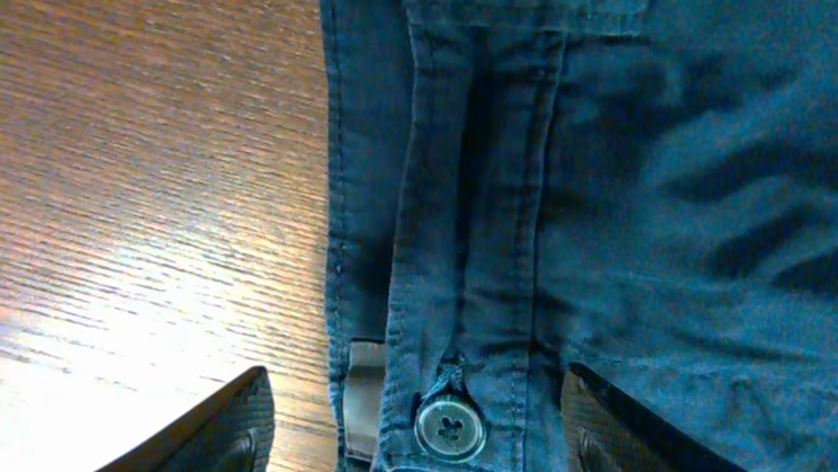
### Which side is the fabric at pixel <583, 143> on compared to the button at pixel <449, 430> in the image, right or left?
Right.

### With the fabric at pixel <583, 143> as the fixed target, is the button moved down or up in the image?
Up.

